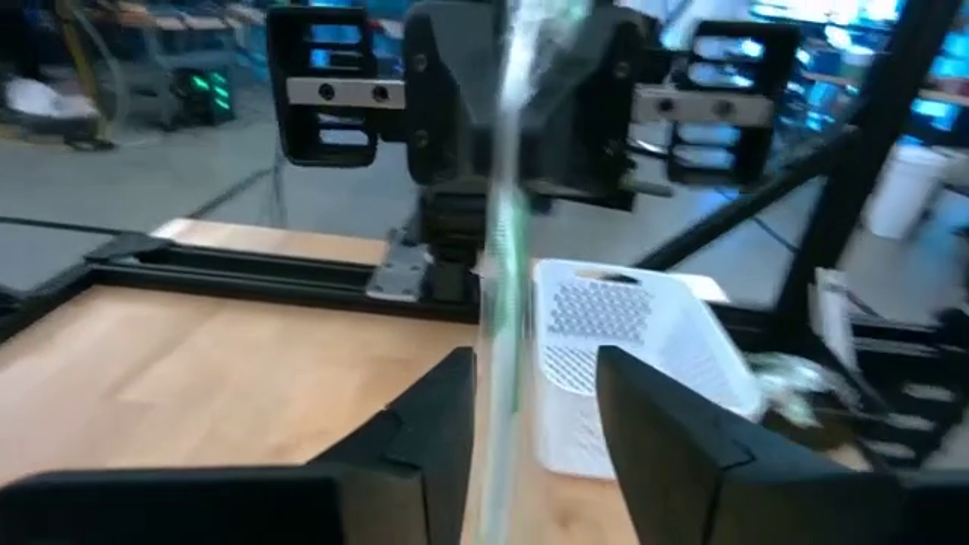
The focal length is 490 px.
Work out how far left or right the basket at (630, 309) is from the claw. Measure in centimeters. Return JSON. Positive means right. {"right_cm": 12.7}
Is the gripper going to be short of the basket at (630, 309) even after moving 40 centimeters in the direction it points? Return JSON. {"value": false}
